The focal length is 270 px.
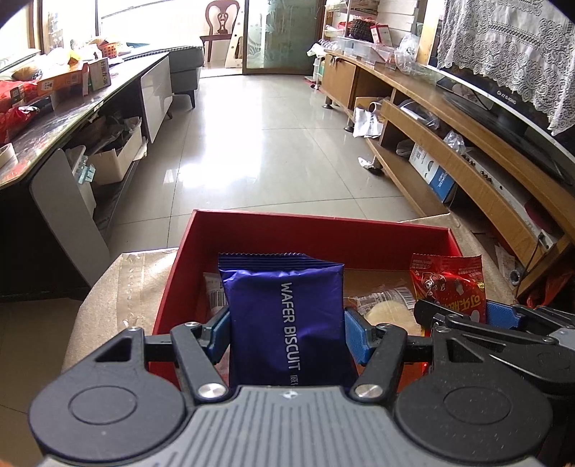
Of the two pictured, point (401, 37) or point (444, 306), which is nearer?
point (444, 306)

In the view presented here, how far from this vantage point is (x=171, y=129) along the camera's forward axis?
114.7 centimetres

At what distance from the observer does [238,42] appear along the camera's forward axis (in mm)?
2023

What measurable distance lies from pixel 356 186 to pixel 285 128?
528 mm

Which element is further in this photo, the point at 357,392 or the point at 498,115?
the point at 498,115

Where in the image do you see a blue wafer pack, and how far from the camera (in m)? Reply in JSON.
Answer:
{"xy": [286, 316], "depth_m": 0.138}

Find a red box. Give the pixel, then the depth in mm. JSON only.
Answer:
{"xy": [316, 226], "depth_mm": 263}

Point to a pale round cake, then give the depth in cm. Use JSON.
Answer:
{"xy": [390, 311], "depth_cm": 22.0}

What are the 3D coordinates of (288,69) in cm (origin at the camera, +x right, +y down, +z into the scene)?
(-1.3, -172.3, 214.3)

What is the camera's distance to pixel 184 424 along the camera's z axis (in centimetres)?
4.6

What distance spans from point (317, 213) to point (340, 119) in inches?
34.33

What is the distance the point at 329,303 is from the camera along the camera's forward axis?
143mm

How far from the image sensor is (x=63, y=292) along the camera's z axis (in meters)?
0.381

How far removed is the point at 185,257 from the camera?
0.225 m

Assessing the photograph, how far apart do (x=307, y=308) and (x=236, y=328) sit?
39mm

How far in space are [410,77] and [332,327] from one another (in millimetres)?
1122

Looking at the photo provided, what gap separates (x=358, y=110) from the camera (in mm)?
961

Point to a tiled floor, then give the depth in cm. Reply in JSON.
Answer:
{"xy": [259, 144], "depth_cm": 106.1}

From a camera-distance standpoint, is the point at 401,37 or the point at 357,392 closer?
the point at 357,392

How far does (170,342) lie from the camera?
91 millimetres

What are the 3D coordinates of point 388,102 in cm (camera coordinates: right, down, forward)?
(31.8, -47.4, 72.9)
